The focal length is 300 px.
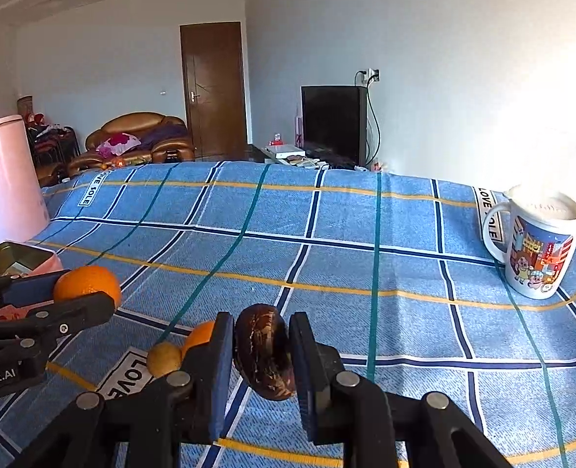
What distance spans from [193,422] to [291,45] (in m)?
3.005

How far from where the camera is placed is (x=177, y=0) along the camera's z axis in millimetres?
3126

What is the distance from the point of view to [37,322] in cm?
9.7

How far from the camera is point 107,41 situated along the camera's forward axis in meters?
3.010

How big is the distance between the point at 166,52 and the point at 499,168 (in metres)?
4.237

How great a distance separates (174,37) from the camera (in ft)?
11.115

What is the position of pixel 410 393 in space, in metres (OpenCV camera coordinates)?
(0.080, 0.099, 0.160)

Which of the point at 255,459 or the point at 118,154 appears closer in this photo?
the point at 255,459

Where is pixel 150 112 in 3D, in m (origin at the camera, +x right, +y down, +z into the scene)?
(-1.811, -1.656, 3.505)

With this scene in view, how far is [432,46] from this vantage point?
1.037 metres

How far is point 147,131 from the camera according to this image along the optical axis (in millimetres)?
3265

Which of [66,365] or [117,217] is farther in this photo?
[117,217]

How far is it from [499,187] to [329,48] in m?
1.548

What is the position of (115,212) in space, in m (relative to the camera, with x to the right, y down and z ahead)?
(-0.265, -0.034, 0.409)

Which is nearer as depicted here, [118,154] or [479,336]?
[479,336]

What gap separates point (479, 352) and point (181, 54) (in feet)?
15.064

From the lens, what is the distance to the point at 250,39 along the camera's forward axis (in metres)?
3.567

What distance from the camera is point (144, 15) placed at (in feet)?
10.042

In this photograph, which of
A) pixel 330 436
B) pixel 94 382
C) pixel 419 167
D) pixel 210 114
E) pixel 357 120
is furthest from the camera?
pixel 210 114

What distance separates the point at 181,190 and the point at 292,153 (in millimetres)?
1851

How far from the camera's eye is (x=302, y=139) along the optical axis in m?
2.324

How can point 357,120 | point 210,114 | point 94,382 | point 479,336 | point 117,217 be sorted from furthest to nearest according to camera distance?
point 210,114, point 357,120, point 117,217, point 479,336, point 94,382

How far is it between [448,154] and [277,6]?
2522 millimetres
